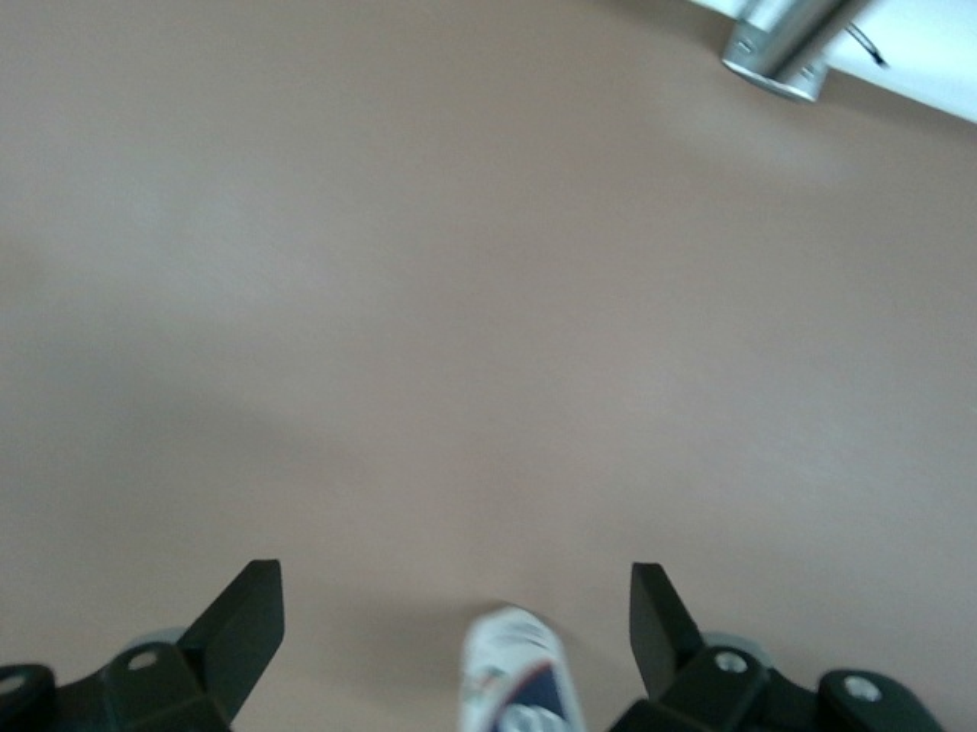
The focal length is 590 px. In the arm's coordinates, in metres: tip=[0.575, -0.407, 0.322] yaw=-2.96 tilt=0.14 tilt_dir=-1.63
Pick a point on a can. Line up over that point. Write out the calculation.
Can: at (519, 680)
Where the gripper would land: (470, 466)
Offset right in the picture ~ 0.031 m
Offset up in the picture ~ -0.126 m
Picture right, in the arm's axes = (cos(yaw), sin(yaw)) = (cos(-2.96), sin(-2.96)) = (-0.984, -0.181)
Picture up, in the arm's axes = (-sin(yaw), cos(yaw)) = (0.181, -0.984)
Move = offset right * picture right + offset up * picture up = 0.031 * (-0.984, -0.181) + (-0.126) * (0.181, -0.984) = (-0.053, 0.118) m
New position = tip + move = (0.575, -0.407) + (-0.053, 0.118) = (0.522, -0.289) m
Length of the move = sqrt((-0.053)**2 + 0.118**2) = 0.129 m
Lined up before moving (within 0.02 m)? 0.129 >= 0.02, so no
